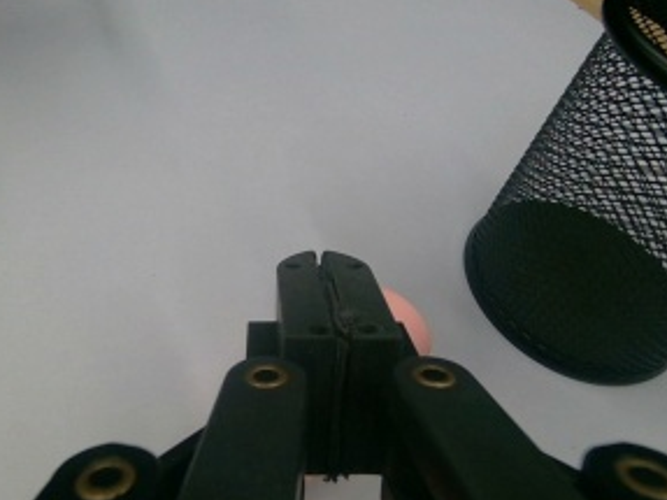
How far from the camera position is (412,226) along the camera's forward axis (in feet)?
0.69

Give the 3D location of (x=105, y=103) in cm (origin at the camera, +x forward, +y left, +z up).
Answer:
(22.2, 10.4, 6.7)

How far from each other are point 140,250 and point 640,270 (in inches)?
6.18

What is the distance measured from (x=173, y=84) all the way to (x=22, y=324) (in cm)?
14.0

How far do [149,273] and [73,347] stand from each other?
3.6 centimetres

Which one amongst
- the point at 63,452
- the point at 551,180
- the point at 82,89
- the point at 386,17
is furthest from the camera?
the point at 386,17

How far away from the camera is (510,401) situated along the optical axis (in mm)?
170

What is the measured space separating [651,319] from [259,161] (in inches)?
5.94

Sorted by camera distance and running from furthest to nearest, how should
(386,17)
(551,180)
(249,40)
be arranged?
(386,17) → (249,40) → (551,180)

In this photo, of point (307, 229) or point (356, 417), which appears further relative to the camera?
point (307, 229)

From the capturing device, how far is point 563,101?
162mm

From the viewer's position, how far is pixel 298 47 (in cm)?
28.3

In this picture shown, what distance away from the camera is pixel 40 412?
134mm

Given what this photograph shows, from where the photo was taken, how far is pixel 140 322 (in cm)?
15.9

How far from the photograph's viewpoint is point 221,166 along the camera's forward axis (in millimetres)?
212

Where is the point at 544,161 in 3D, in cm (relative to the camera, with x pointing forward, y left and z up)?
(16.4, -6.4, 2.7)

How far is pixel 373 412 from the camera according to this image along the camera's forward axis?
0.251 ft

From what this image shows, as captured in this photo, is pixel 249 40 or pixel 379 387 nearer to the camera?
pixel 379 387

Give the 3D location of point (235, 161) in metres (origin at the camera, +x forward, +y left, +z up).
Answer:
(0.215, 0.042, 0.038)

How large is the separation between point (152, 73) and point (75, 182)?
81 mm

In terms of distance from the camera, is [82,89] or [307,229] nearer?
[307,229]

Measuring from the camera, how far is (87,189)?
189mm

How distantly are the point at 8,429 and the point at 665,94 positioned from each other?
0.611 ft
